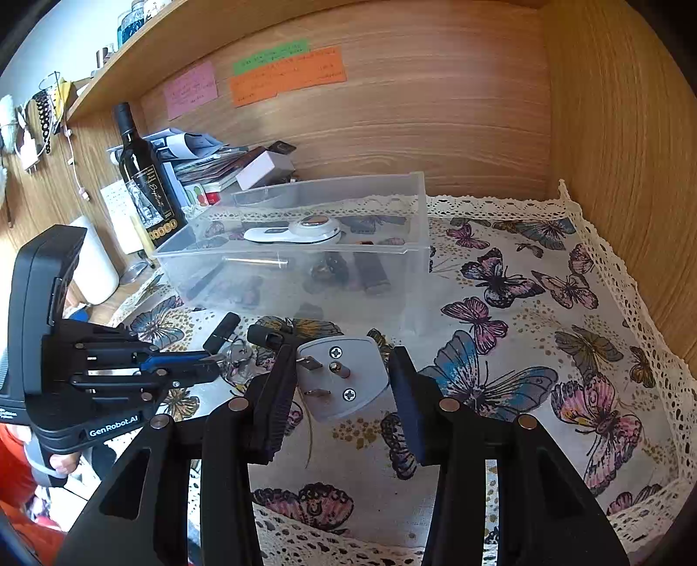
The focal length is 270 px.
Query: What's the extra depth of the dark wine bottle seen at (144,173) beyond the white plug adapter seen at (343,379) in cm? Digits only.
Result: 19.0
Query: depth of the spot at pixel (275,352)
(in cm) Digits only.
Result: 20.0
Query: which one is more distant the spot at pixel (379,84) or the spot at pixel (216,295)
Result: spot at pixel (379,84)
